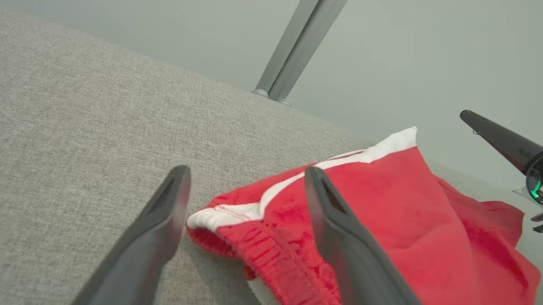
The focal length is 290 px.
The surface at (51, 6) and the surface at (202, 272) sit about 54.7 cm from each other.
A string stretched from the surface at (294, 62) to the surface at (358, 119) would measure 22.3 cm.
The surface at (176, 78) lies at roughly 25.5 cm from the camera.
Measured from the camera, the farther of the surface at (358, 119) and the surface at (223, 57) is the surface at (358, 119).
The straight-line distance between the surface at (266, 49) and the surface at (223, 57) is 8.4 cm.
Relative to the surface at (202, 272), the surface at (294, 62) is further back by 46.5 cm.
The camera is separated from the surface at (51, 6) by 44.0 cm.
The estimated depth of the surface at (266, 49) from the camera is 56.4 cm.
